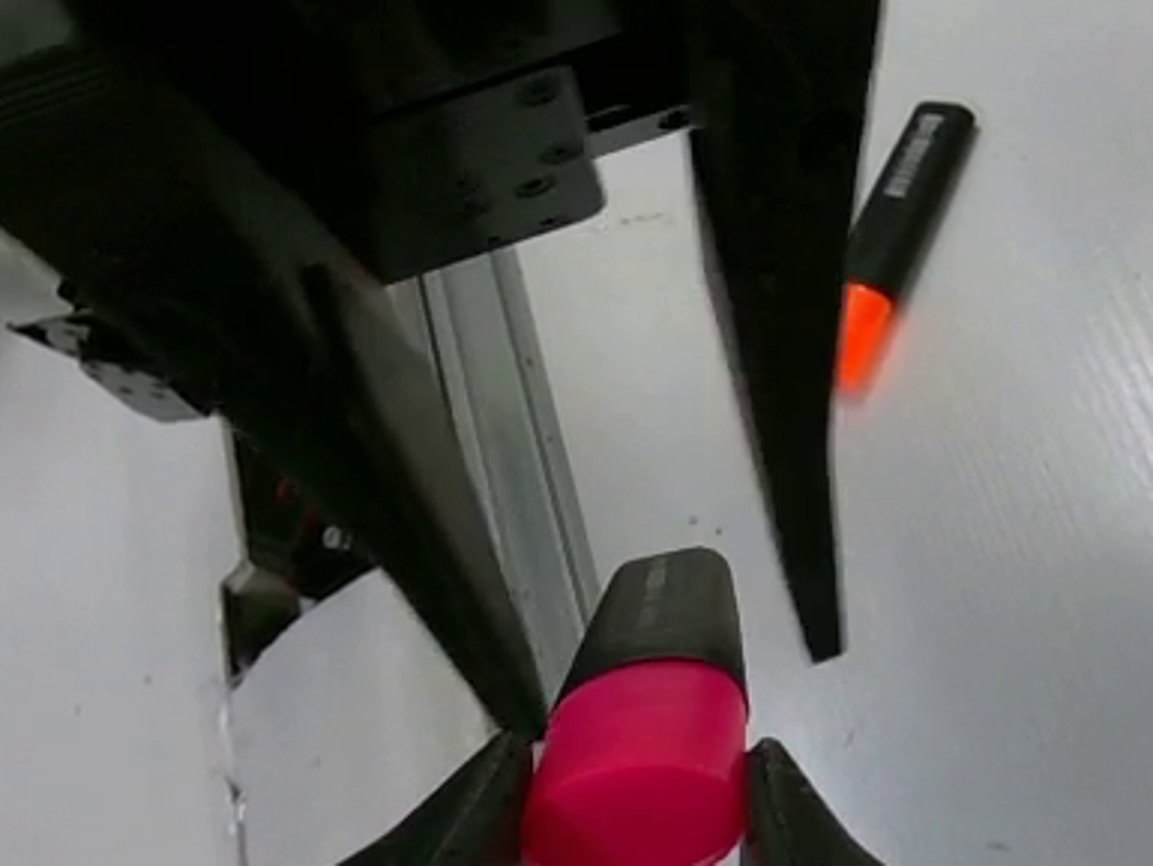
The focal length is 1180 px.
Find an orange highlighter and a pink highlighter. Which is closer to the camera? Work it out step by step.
Orange highlighter: pixel (899, 217), depth ≈ 39.9 cm
Pink highlighter: pixel (633, 813), depth ≈ 13.1 cm
Comparison: 13.1 < 39.9
Answer: pink highlighter
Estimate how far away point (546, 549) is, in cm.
46.6
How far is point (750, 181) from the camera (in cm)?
13.1
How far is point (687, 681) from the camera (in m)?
0.15
